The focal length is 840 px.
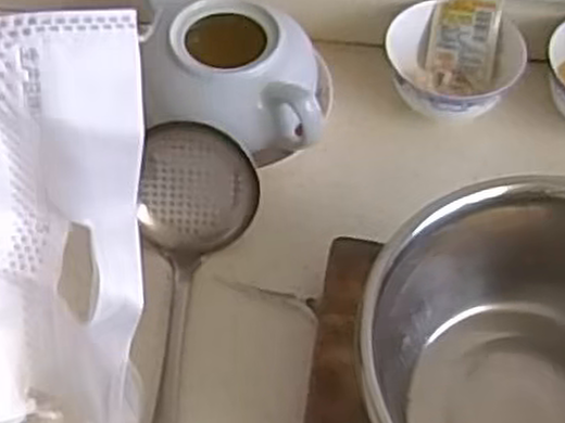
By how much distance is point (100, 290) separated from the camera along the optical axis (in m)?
0.393

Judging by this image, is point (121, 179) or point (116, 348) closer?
point (121, 179)

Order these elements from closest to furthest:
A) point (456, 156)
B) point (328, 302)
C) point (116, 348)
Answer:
point (116, 348)
point (328, 302)
point (456, 156)

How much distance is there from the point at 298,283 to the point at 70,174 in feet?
0.935

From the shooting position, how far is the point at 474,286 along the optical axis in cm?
56.2

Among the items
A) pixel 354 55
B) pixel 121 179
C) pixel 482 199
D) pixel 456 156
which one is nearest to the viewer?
pixel 121 179

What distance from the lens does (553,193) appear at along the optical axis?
0.516 meters

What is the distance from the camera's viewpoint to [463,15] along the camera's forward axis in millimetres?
710

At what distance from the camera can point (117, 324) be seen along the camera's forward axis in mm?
405

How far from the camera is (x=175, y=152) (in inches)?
24.40

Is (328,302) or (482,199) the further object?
(328,302)

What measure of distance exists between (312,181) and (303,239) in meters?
0.060

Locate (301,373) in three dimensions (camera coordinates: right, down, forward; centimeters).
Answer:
(1.3, 11.3, 58.7)

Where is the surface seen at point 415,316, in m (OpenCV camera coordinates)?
(0.086, 0.068, 0.542)

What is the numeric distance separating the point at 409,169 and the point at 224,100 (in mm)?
164

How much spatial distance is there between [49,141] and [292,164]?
13.95 inches

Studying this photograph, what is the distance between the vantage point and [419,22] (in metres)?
0.720

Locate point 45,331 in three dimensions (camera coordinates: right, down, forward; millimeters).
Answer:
(-120, 61, 429)

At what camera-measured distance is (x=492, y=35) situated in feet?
2.313

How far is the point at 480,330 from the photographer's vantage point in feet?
1.869

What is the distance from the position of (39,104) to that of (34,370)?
6.77 inches

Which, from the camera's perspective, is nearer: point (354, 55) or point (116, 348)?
point (116, 348)

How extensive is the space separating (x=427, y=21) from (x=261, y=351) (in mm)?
323
